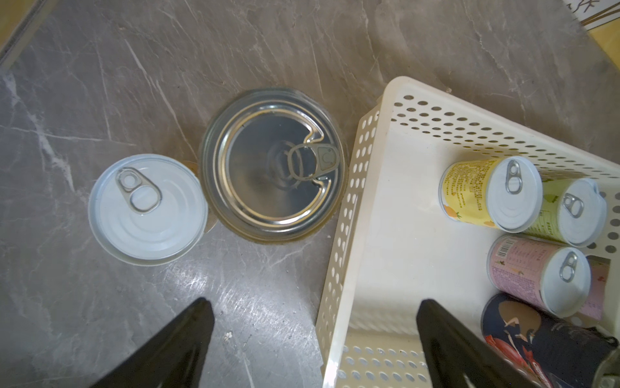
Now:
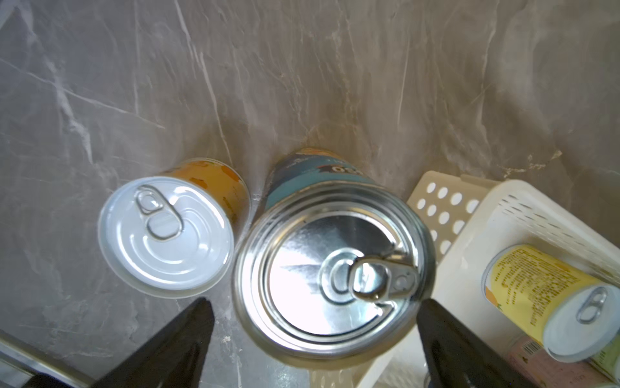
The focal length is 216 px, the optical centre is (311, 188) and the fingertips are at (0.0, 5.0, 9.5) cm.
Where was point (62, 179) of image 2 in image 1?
[46, 212]
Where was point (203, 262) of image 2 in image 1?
[184, 224]
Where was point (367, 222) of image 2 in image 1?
[287, 118]
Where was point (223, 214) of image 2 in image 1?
[192, 175]
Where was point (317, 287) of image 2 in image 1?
[269, 179]
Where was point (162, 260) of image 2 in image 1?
[149, 231]
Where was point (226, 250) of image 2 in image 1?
[200, 207]
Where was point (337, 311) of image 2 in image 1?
[289, 194]
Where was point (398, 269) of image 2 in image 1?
[321, 149]
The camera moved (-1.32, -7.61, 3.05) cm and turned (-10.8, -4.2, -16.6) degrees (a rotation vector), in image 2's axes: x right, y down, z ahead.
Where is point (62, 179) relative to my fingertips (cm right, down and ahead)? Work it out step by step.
Match in image 1: (46, 212)
Lens distortion: small
Corrected for the turn = (46, 212) rotated by (10.8, 4.2, 16.6) degrees = (85, 101)
Disparity in y = 101 − 179 = -78 px
Pixels from centre = 101 − 188 = -87 px
Depth = (focal length × move down − pixels from centre × move ahead) / disparity = (216 × (-7.61) − (-87) × 3.05) / (-78) = (-1643.76 − (-265.35)) / (-78) = -1378.41 / (-78) = 17.7 cm
Right of the camera = (x − centre x) × depth / focal length = (62 − 311) × 17.7 / 216 = -20.4 cm
Down from the camera = (y − centre y) × depth / focal length = (179 − 188) × 17.7 / 216 = -0.7 cm
From the fingertips = (right, down, depth) − fingertips = (-20.4, -0.7, 17.7) − (0.0, 5.0, 9.5) = (-20.4, -5.7, 8.2) cm
Between the fingers? no
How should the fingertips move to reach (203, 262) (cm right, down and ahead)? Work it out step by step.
Match in image 1: (184, 224)
Lens distortion: small
Corrected for the turn = (184, 224) rotated by (10.8, 4.2, 16.6) degrees = (205, 149)
Disparity in y = 149 − 262 = -113 px
Pixels from centre = 149 − 188 = -39 px
Depth = (focal length × move down − pixels from centre × move ahead) / disparity = (216 × (-7.61) − (-39) × 3.05) / (-113) = (-1643.76 − (-118.95)) / (-113) = -1524.81 / (-113) = 13.5 cm
Right of the camera ≈ -6.8 cm
Down from the camera ≈ 4.3 cm
From the fingertips = (right, down, depth) − fingertips = (-6.8, 4.3, 13.5) − (0.0, 5.0, 9.5) = (-6.8, -0.7, 4.0) cm
Between the fingers? no
